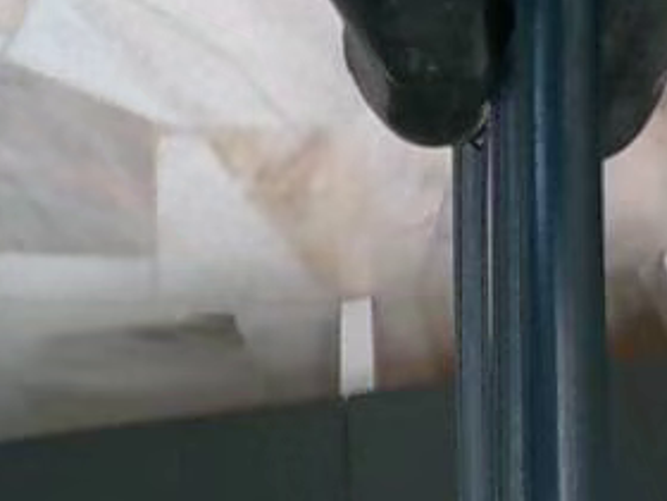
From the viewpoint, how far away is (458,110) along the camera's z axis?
74mm

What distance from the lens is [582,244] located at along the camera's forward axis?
0.202 ft

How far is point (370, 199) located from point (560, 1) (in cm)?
103.4

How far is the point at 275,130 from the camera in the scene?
3.350 feet

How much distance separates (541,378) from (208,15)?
901mm

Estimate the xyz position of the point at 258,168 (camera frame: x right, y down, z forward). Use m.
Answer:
(-0.078, -0.090, 1.056)

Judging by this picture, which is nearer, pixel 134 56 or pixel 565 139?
pixel 565 139

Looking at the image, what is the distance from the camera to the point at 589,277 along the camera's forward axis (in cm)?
6.2

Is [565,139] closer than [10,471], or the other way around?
[565,139]

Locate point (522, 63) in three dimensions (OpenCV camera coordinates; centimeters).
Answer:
(1.3, -1.3, 6.3)

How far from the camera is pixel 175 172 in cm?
106.0

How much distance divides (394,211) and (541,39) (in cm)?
104.7

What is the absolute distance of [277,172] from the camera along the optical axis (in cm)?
106.2

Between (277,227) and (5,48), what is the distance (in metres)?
0.341

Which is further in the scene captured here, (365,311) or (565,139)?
(365,311)

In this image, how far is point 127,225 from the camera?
1.114 m

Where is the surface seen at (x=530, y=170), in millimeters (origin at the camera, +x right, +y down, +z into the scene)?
(13, -5, 63)

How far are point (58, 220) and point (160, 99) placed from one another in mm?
210

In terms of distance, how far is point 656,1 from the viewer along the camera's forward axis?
6.5 cm

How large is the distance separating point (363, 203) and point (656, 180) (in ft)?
1.117

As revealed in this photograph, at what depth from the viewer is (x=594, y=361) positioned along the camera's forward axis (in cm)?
6.2
